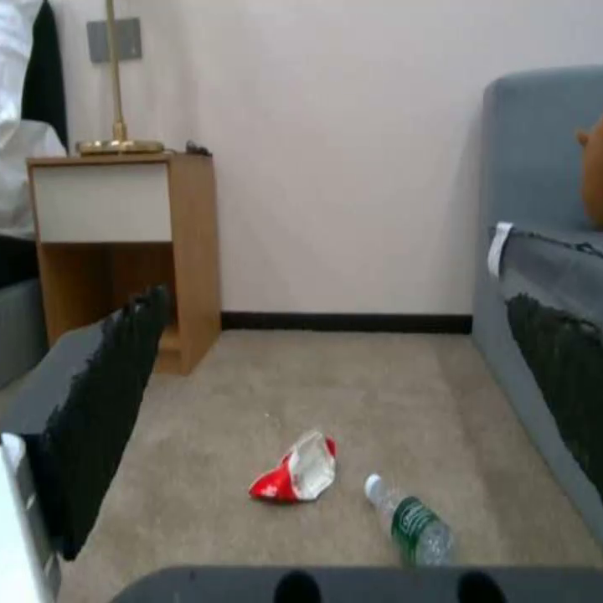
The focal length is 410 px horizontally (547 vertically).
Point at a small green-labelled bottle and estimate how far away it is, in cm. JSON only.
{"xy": [413, 523], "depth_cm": 56.4}
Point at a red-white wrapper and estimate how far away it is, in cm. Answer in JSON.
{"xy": [293, 478], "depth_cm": 69.4}
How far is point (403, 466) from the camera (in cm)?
77.0
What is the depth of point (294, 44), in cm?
125.2
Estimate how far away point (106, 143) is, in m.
1.063
